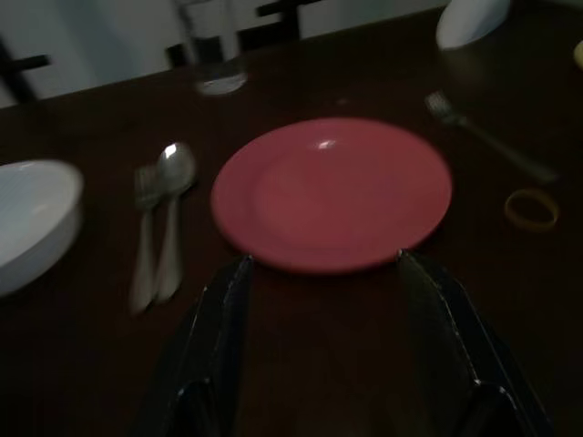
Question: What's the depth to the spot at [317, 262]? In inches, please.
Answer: It's 9.8 in away.

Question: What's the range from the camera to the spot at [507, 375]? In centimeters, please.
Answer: The spot at [507, 375] sits about 6.4 cm away.

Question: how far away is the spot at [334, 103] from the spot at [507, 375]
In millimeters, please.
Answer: That's roughly 402 mm.

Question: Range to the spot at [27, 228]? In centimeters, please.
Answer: 33.2 cm, roughly.

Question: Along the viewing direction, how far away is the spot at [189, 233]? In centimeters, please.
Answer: The depth is 30.2 cm.

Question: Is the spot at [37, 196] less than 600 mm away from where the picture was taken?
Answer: yes

